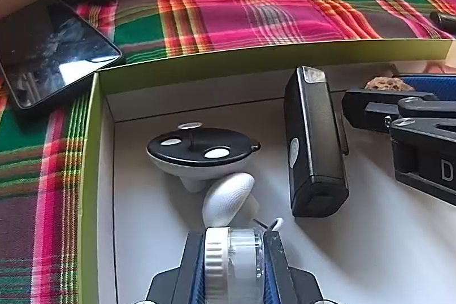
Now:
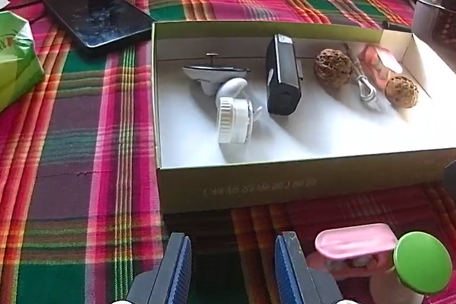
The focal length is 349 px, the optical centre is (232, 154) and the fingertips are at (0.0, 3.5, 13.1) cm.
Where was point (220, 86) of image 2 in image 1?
[208, 190]
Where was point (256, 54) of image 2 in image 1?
[269, 94]
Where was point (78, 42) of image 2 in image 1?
[12, 98]
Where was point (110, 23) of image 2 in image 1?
[56, 60]
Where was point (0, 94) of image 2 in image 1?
out of view
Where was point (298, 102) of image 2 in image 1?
[343, 203]
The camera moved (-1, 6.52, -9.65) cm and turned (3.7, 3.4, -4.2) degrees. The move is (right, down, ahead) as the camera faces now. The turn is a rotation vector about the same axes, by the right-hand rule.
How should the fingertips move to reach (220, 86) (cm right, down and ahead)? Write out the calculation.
Match in image 1: (208, 190)
Lens distortion: small
Without the rotation = (208, 190) rotated by (-3.7, -3.4, 4.2) degrees = (183, 211)
Disparity in y = 211 − 86 = 125 px
Pixels from centre = 211 − 154 = 57 px
Depth = (focal length × move down − pixels from centre × move ahead) ÷ disparity = (349 × 6.52 − 57 × (-9.65)) ÷ 125 = (2275.48 − (-550.05)) ÷ 125 = 2825.53 ÷ 125 = 22.6 cm
Right of the camera = (x − centre x) × depth ÷ focal length = (220 − 232) × 22.6 ÷ 349 = -0.8 cm
Down from the camera = (y − centre y) × depth ÷ focal length = (86 − 154) × 22.6 ÷ 349 = -4.4 cm
From the fingertips = (right, down, depth) − fingertips = (-0.8, -4.4, 22.6) − (0.0, 3.5, 13.1) = (-0.8, -7.9, 9.5) cm
Between the fingers? no
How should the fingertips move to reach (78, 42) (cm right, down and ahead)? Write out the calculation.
Match in image 1: (12, 98)
Lens distortion: too large to triangulate
Depth ≈ 27.6 cm
Right of the camera ≈ -13.6 cm
Down from the camera ≈ -10.0 cm
From the fingertips = (right, down, depth) − fingertips = (-13.6, -10.0, 27.6) − (0.0, 3.5, 13.1) = (-13.6, -13.5, 14.5) cm
Between the fingers? no
